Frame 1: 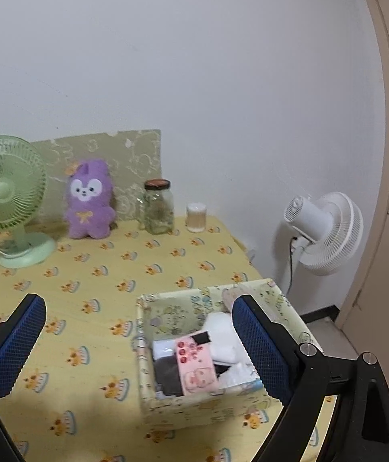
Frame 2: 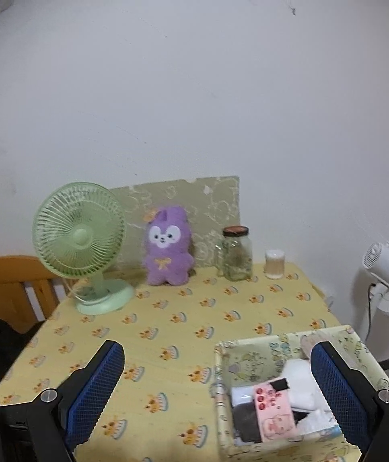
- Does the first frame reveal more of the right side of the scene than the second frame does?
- yes
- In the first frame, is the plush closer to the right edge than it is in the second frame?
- no
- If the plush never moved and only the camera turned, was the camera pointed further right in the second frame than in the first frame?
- no
